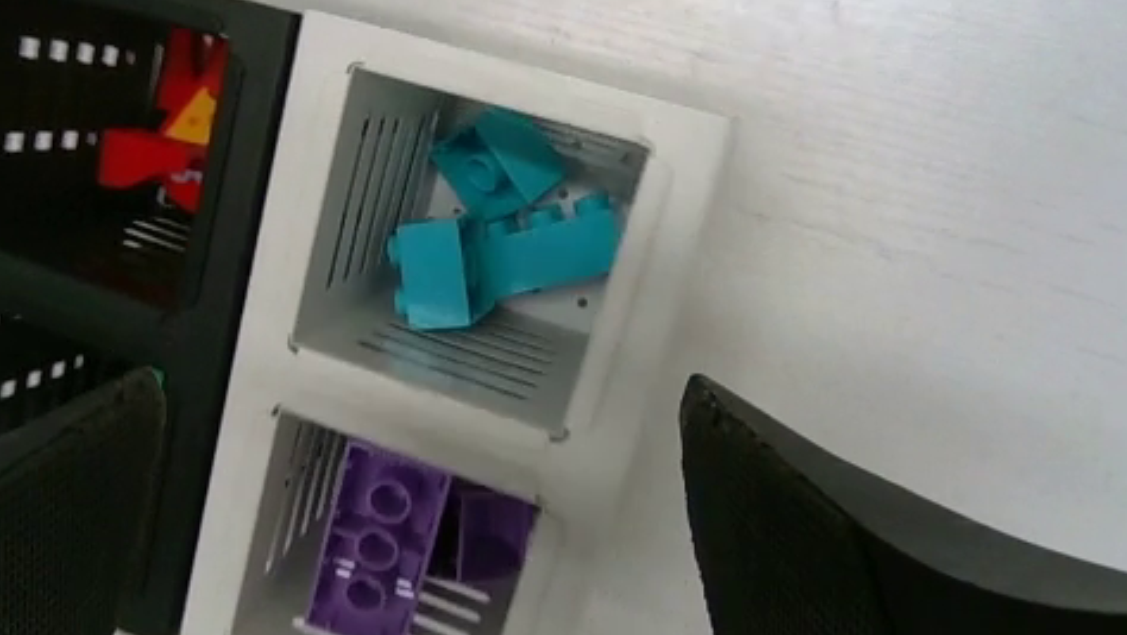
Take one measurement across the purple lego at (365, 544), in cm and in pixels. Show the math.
Real span ≈ 3.1 cm
Opposite edges: (327, 534), (426, 561)
Apparent span = √((426 - 327)² + (561 - 534)²) = 103 px
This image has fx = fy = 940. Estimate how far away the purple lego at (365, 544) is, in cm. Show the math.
Distance = focal length × real span / apparent span = 940 × 3.1 / 103 = 28.3 cm
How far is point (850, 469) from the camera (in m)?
0.10
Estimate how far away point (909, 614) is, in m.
0.07
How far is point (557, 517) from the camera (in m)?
0.23
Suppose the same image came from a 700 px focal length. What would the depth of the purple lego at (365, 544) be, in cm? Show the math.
Distance = focal length × real span / apparent span = 700 × 3.1 / 103 = 21.1 cm
